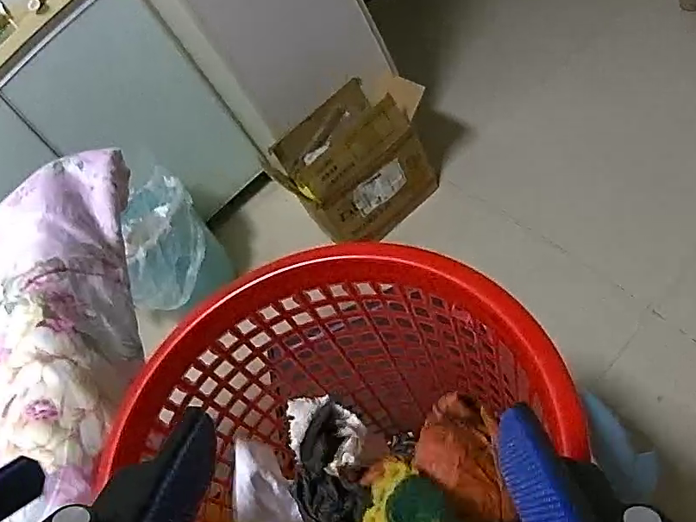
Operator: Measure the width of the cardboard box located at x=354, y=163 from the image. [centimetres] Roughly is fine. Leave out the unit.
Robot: 29
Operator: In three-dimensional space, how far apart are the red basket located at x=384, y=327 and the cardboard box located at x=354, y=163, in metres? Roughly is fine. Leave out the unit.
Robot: 0.81
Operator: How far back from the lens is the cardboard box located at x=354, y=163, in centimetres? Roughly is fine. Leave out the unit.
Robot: 102
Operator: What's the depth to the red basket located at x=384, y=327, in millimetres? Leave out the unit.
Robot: 252
